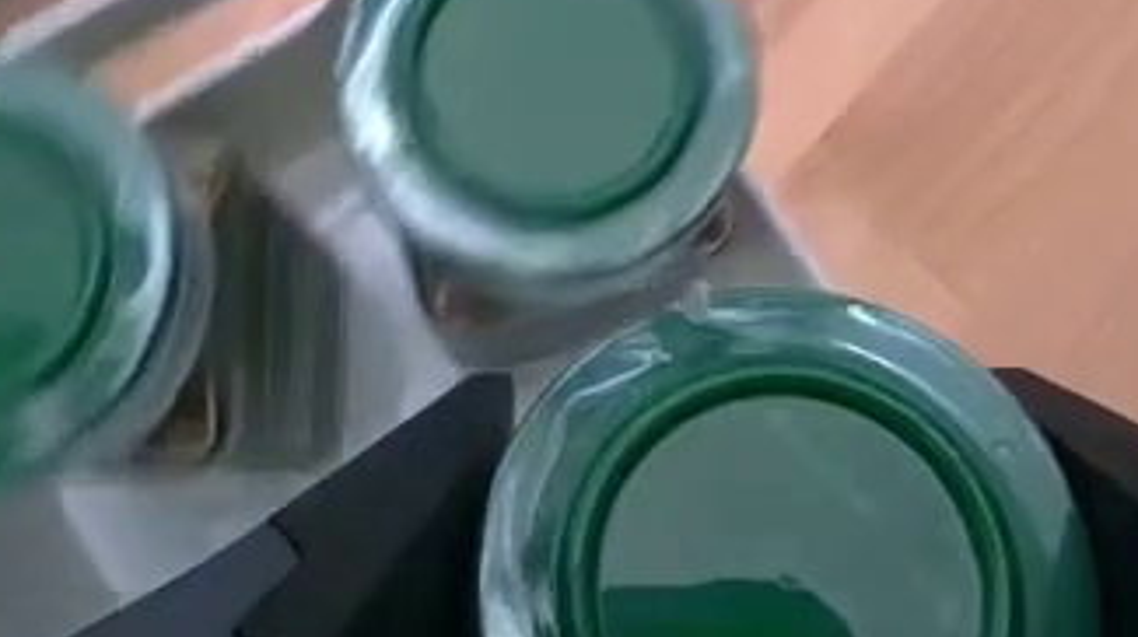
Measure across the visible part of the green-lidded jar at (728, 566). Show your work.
Real size ~ 4.2 cm
Opposite edges: (480, 569), (1090, 562)
Size in the image = sqrt((1090 - 480)**2 + (569 - 562)**2) = 610 px
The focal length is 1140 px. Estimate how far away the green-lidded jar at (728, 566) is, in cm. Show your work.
Depth = focal length * real size / size in the image = 1140 * 4.2 / 610 = 7.8 cm
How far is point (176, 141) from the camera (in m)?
0.192
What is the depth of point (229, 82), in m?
0.185
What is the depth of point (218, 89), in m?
0.185
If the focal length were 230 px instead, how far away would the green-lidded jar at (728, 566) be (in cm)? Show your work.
Depth = focal length * real size / size in the image = 230 * 4.2 / 610 = 1.6 cm
